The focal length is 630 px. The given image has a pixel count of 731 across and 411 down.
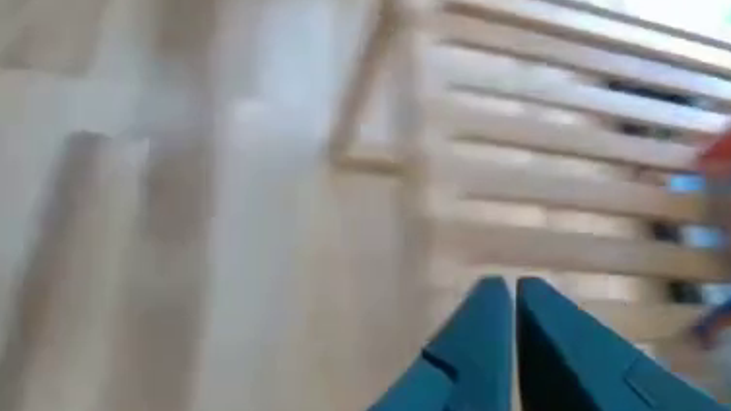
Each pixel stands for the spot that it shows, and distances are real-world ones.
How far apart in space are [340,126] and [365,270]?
10.4cm

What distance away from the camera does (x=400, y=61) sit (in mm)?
253

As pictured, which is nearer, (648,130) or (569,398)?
(569,398)

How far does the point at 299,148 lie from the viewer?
42.8 cm

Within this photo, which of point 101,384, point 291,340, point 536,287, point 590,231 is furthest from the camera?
point 291,340

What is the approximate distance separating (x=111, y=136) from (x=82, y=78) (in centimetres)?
4.7

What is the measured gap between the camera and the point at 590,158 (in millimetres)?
250

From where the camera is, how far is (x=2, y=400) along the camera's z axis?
31.1cm

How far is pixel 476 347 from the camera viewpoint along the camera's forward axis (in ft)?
0.247

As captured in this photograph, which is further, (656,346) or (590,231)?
(590,231)

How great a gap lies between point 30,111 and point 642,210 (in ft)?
1.126

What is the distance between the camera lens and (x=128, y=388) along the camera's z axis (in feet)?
1.066

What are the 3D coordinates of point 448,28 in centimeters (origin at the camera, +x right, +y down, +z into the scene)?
(3.7, -7.8, 27.2)

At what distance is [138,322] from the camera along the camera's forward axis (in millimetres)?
343

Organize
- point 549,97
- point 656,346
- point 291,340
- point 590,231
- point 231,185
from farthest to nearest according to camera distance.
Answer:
point 231,185 → point 291,340 → point 549,97 → point 590,231 → point 656,346

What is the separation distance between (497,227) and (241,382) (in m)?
0.182

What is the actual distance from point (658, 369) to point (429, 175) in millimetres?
160

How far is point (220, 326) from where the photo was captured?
352 mm

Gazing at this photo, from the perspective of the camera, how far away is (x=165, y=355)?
1.107 ft

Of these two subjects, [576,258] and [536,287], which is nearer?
[536,287]

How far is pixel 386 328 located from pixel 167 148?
172 mm

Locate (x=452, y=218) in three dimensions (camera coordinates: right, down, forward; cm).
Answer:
(3.1, 0.4, 21.6)

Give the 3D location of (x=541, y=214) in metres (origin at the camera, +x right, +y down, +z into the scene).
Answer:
(0.066, 0.003, 0.229)
